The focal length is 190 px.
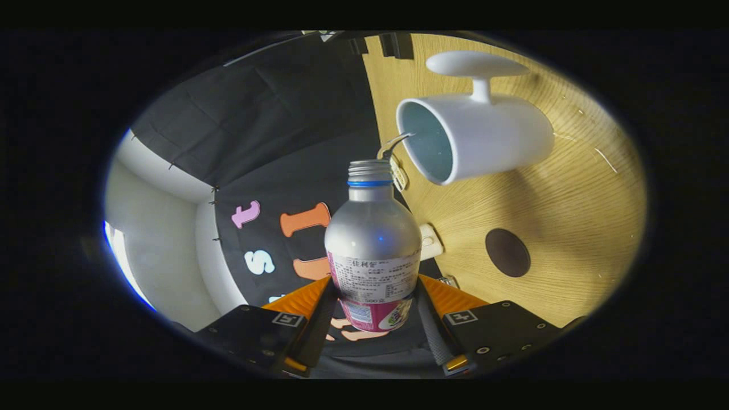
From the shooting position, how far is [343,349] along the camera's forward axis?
2.476 feet

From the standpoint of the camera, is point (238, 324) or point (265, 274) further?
point (265, 274)

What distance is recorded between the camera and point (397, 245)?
0.320 ft

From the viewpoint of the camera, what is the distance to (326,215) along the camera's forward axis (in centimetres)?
78.3

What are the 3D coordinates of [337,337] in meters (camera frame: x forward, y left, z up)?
(0.756, 0.164, -0.750)

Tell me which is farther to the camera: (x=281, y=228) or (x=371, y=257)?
(x=281, y=228)

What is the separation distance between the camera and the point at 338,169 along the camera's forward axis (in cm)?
78.7

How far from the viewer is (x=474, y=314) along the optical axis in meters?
0.064

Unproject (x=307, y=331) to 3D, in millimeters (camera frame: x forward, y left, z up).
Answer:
(68, 29, -66)

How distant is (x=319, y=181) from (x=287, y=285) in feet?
1.973

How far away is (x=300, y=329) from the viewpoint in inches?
2.51

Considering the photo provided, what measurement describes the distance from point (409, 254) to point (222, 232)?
44.42 inches

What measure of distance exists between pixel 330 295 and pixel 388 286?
4.5 cm

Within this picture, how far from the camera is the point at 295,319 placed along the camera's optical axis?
70 millimetres

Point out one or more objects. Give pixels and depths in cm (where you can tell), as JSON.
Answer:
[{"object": "short stem", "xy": [482, 91]}, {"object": "small white block", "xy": [430, 242], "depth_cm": 41.7}, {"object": "bottle", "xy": [373, 250], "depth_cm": 9.5}, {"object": "table", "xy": [569, 199]}, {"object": "coaster", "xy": [507, 252]}, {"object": "cup", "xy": [475, 139]}]

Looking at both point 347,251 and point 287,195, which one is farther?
point 287,195

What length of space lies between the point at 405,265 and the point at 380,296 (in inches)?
1.14

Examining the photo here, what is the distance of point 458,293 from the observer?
9.8 cm
